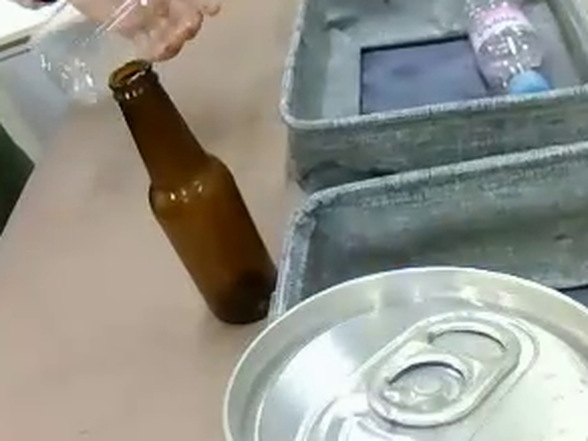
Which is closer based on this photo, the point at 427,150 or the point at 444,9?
the point at 427,150

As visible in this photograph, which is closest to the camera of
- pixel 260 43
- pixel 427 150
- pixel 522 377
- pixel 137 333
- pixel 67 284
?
pixel 522 377

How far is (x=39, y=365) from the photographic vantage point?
52.3 cm

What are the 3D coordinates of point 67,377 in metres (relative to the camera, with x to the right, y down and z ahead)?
(-0.165, 0.113, 0.505)

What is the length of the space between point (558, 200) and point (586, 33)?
0.16 metres

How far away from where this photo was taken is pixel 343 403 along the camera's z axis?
0.369ft

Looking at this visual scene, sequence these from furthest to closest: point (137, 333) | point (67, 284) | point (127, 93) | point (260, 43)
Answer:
point (260, 43)
point (67, 284)
point (137, 333)
point (127, 93)

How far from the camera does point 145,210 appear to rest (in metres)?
0.62

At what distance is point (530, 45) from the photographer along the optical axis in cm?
54.9

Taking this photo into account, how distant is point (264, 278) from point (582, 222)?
0.20 metres

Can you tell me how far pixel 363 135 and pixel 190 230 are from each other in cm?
12.4

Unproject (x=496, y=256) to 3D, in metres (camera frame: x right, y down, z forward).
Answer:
(0.124, 0.022, 0.435)

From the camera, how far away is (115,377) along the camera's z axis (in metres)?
0.49

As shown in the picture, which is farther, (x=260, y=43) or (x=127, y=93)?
(x=260, y=43)

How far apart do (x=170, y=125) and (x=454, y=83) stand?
1.000 feet

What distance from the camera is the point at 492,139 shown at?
0.45 metres

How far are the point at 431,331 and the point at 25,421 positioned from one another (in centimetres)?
44.1

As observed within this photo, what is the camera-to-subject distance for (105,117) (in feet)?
2.52

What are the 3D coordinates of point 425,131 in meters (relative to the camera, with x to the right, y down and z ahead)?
(0.083, -0.056, 0.451)

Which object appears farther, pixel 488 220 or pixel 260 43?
pixel 260 43

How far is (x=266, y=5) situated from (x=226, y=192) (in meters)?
0.48

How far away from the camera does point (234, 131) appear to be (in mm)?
672

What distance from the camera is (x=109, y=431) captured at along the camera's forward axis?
1.504ft
